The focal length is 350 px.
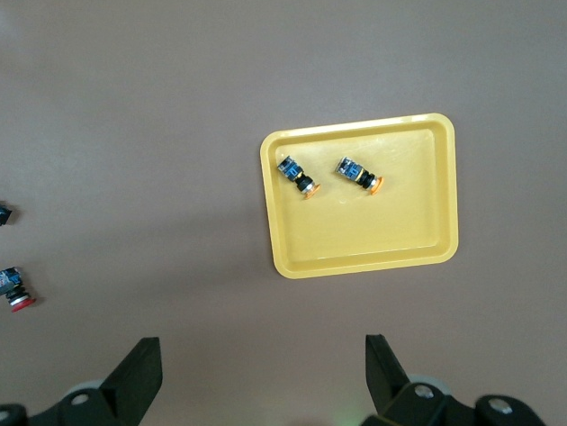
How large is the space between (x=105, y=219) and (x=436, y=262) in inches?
24.21

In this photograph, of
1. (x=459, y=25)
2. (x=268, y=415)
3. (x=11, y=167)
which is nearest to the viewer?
(x=459, y=25)

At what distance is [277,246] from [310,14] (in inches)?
15.82

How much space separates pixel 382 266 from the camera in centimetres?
63.2

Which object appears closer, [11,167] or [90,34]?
[90,34]

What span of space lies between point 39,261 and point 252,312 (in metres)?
0.422

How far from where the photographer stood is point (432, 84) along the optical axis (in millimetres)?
601

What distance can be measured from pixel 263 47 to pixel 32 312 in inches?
26.40

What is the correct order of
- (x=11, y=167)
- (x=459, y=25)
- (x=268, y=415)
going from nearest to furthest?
(x=459, y=25), (x=11, y=167), (x=268, y=415)

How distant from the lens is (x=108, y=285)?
2.206 ft

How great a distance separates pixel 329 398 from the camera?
0.702 meters

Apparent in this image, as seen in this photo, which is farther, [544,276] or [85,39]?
[544,276]

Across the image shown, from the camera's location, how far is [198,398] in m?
0.708

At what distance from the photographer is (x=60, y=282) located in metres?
0.673

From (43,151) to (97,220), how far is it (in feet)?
0.508

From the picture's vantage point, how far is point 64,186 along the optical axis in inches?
25.32

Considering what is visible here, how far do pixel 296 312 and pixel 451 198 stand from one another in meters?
0.354

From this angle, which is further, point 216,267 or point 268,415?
point 268,415

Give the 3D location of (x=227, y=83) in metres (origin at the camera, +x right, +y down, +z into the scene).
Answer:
(-0.098, -0.226, 0.608)

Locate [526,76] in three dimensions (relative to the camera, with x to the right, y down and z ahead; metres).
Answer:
(0.420, -0.237, 0.595)

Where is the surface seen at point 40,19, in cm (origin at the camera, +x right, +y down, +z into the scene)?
(-41.6, -33.2, 59.8)

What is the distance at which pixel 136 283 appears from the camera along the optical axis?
67.0cm

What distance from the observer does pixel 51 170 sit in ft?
2.097
